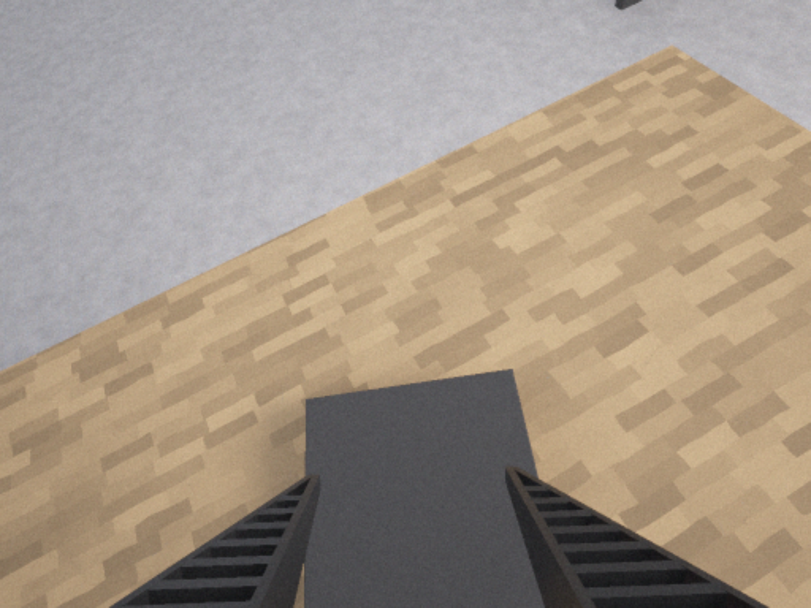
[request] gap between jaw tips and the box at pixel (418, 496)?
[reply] 9.4 centimetres
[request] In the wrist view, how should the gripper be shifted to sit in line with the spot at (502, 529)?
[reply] right by 4.6 centimetres / down by 6.6 centimetres
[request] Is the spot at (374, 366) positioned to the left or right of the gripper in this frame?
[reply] left
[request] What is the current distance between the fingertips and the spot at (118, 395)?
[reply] 25.9 centimetres
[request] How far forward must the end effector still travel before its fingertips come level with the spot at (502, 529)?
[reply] 6.0 centimetres
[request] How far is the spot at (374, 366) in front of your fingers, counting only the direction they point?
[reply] 14.7 centimetres
